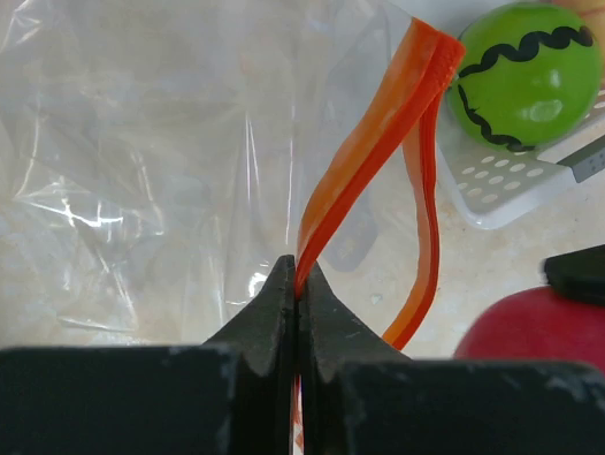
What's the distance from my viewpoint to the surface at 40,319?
30.3 centimeters.
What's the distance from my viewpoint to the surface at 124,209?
29.3 centimeters.
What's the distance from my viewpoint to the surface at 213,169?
29.4 centimeters.
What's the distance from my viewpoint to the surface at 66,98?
27.1 centimeters.
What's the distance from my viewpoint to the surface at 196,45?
27.4 centimeters.
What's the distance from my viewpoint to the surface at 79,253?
29.6 centimeters.
